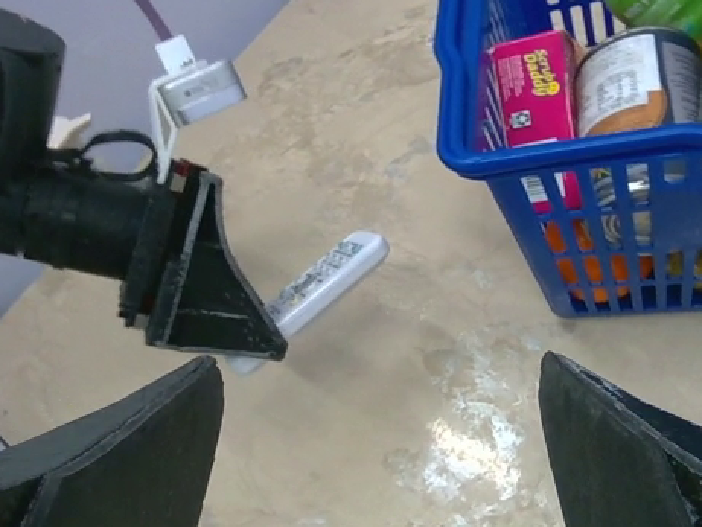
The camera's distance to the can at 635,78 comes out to 320 millimetres.
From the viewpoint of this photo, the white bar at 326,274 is 398 millimetres away.
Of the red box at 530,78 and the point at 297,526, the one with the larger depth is the point at 297,526.
